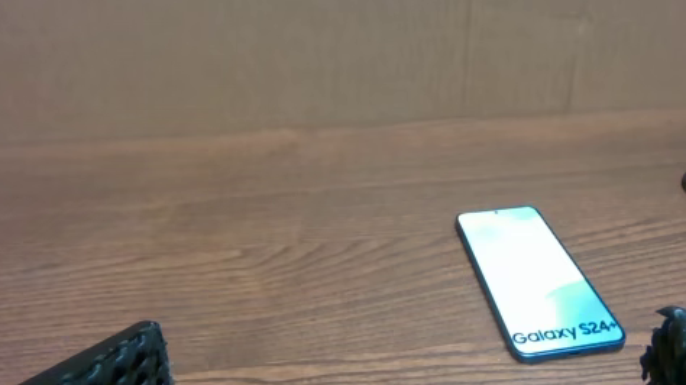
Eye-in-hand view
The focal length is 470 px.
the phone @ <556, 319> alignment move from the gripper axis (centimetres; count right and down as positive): [+10.8, +14.8]
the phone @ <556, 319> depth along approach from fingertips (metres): 0.169
